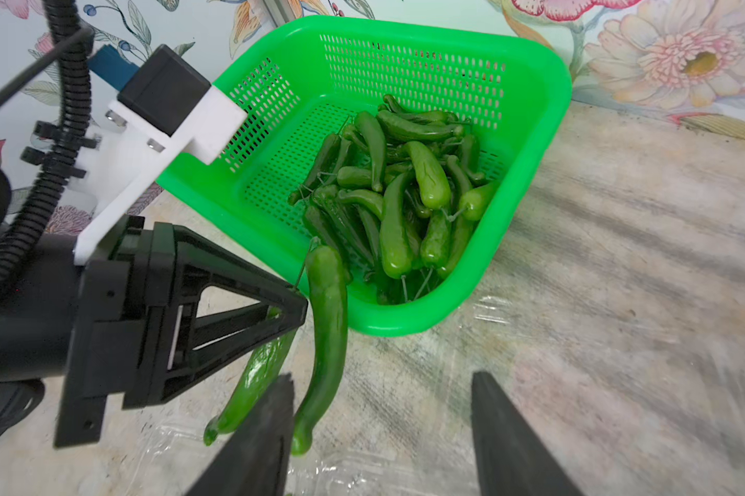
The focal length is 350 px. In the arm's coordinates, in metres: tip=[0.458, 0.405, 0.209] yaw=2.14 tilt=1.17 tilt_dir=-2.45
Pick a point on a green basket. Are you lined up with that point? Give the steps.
Green basket: at (321, 69)
Where the gripper would land if lowered vertically: (461, 466)
Error right in the picture ≈ -0.123 m
Error up in the picture ≈ 0.403 m
Picture right, in the arm's axes = (cos(yaw), sin(yaw)) = (cos(2.14), sin(2.14)) = (-0.539, 0.842)
Picture up, in the arm's axes = (-sin(yaw), cos(yaw)) = (-0.842, -0.539)
Move = error right × picture right + error up × picture up = -0.123 × (-0.539, 0.842) + 0.403 × (-0.842, -0.539) = (-0.273, -0.321) m
Goal = tip + move = (0.458, 0.405) + (-0.273, -0.321) = (0.185, 0.084) m
Distance to move = √((-0.273)² + (-0.321)²) = 0.421 m
Lined up (within 0.02 m)? 0.421 ≥ 0.02, so no
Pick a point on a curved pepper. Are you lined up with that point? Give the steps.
Curved pepper: at (367, 121)
Where the gripper would land if lowered vertically: (461, 466)
Error right in the picture ≈ -0.047 m
Error up in the picture ≈ 0.252 m
Picture right, in the arm's axes = (cos(yaw), sin(yaw)) = (cos(2.14), sin(2.14)) = (-0.539, 0.842)
Picture up, in the arm's axes = (-sin(yaw), cos(yaw)) = (-0.842, -0.539)
Move = error right × picture right + error up × picture up = -0.047 × (-0.539, 0.842) + 0.252 × (-0.842, -0.539) = (-0.187, -0.175) m
Goal = tip + move = (0.458, 0.405) + (-0.187, -0.175) = (0.271, 0.230) m
Distance to move = √((-0.187)² + (-0.175)²) = 0.256 m
Lined up (within 0.02 m)? 0.256 ≥ 0.02, so no
